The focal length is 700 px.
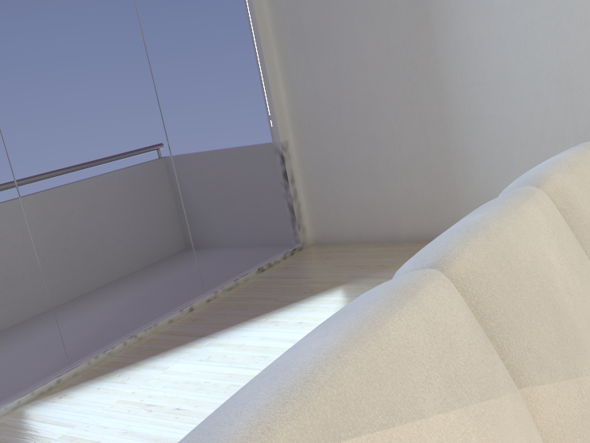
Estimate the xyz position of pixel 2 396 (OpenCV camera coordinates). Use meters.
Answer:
(-1.29, 0.78, 3.14)

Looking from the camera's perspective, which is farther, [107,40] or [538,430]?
[107,40]

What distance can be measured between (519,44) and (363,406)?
11.6 feet

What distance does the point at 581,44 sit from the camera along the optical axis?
374 centimetres

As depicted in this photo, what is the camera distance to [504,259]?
1.22 meters

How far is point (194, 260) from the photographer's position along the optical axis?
13.7ft

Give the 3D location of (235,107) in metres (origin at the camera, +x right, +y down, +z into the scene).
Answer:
(-0.38, -0.72, 4.54)

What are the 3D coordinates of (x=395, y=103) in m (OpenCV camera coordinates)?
(0.63, -0.74, 4.45)

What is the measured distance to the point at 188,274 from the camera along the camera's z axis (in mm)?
4118

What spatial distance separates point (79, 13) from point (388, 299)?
10.2 feet

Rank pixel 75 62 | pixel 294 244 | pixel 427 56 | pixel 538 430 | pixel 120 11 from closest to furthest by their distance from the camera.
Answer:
pixel 538 430, pixel 75 62, pixel 120 11, pixel 427 56, pixel 294 244

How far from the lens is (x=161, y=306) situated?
12.9ft

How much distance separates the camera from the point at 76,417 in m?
2.93

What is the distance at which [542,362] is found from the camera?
1162mm

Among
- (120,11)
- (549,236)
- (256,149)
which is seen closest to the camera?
(549,236)

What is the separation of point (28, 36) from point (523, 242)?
279 centimetres

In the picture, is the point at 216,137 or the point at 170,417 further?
the point at 216,137

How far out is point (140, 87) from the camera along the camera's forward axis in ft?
12.8

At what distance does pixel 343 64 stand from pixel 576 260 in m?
3.33

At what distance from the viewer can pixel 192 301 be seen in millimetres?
4133

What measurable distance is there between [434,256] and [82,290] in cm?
268

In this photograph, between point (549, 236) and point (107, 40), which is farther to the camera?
point (107, 40)

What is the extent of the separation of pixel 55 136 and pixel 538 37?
259 centimetres
